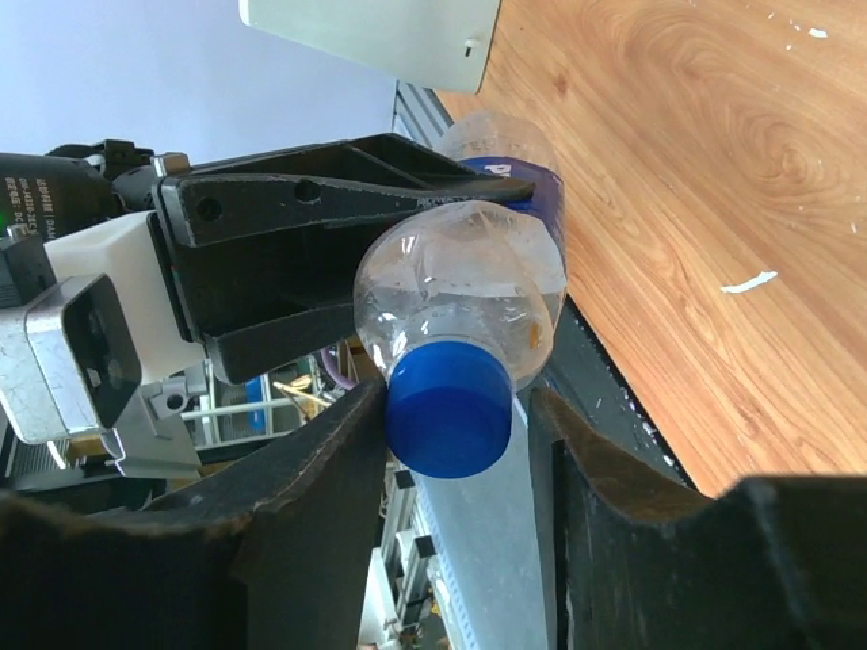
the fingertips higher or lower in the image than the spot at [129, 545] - higher
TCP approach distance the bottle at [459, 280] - 2.5 cm
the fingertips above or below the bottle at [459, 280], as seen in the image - below
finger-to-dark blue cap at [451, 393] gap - 2.7 cm
